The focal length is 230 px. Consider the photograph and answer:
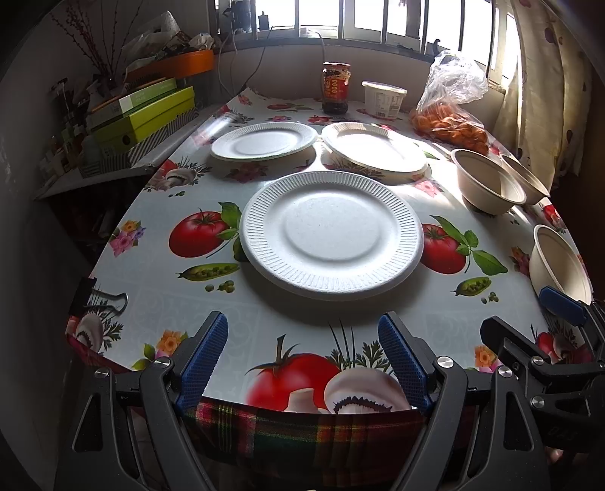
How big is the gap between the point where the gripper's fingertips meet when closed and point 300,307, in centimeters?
4.0

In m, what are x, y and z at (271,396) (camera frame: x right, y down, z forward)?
(-0.018, 0.089, 0.124)

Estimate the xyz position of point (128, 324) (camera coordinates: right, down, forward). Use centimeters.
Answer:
(-15.0, 6.2, 15.5)

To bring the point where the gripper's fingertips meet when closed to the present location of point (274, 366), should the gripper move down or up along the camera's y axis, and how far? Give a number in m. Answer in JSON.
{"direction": "down", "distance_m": 0.040}

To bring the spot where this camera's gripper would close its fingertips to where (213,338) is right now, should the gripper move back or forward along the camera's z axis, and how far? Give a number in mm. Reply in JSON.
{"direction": "back", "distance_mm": 37}

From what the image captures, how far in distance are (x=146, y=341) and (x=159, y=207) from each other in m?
0.183

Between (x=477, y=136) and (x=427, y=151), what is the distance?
19.3cm

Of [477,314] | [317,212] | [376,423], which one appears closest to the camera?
[376,423]

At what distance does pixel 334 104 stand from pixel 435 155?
0.272 m

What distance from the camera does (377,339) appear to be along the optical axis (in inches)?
5.95

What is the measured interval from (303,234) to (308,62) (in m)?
0.686

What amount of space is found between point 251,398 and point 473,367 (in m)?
0.164

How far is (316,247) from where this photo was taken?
0.207m

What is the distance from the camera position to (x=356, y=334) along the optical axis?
15.5 centimetres

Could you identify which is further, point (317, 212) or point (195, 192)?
point (195, 192)

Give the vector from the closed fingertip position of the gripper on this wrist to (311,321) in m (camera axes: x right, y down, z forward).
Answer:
(0.007, 0.014, 0.032)

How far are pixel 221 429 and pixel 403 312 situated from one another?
0.504 ft

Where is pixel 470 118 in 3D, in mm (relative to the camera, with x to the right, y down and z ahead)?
(434, -348, 398)

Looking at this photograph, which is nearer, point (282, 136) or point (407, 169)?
point (407, 169)

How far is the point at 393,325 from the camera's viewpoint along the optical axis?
9.8 centimetres

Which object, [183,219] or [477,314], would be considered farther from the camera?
[183,219]

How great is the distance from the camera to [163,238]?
222mm

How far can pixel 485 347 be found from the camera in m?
0.135

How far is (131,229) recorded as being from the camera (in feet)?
0.763

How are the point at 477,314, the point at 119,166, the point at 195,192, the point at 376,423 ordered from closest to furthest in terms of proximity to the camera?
the point at 376,423 < the point at 477,314 < the point at 195,192 < the point at 119,166

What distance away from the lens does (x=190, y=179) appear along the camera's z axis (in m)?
0.297

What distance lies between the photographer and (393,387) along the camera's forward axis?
12.5 centimetres
